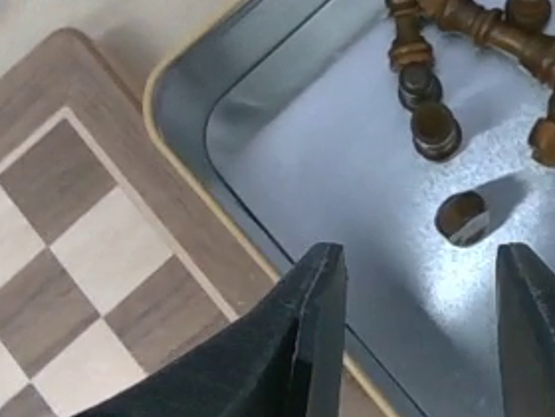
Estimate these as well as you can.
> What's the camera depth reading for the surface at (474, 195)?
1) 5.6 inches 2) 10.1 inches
2
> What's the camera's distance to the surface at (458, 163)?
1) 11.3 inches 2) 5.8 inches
1
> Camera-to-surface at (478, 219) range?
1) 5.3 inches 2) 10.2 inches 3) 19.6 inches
2
